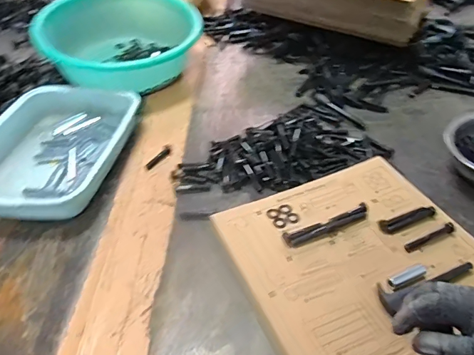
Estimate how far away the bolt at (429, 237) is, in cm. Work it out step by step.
Opposite edges: (405, 250), (454, 225)
Actual size ≈ 7.3 cm
Size in pixels = √((454 − 405)² + (250 − 225)²) = 55 px
Focal length ≈ 420 px
Distance from the camera = focal length × actual size / size in pixels = 420 × 7.3 / 55 = 55.7 cm
